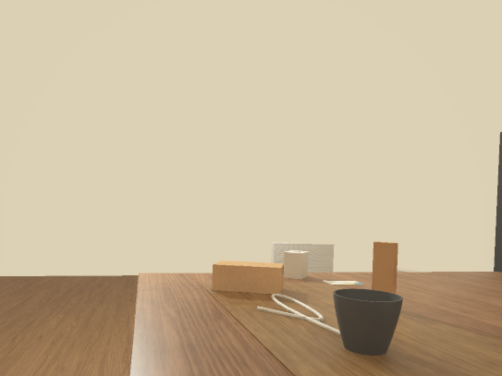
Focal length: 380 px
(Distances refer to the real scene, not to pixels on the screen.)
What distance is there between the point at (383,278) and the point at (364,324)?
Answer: ~10 inches.
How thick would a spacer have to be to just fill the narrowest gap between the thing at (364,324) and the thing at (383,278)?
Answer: ~7 inches.
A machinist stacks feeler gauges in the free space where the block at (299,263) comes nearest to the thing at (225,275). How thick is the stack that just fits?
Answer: ~6 inches.
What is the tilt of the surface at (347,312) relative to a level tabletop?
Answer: ~79°.
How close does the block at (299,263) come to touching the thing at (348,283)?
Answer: ~2 inches.
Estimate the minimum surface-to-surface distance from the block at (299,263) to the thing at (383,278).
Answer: ~12 inches.
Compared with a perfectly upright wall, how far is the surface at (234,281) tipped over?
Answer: ~0°.
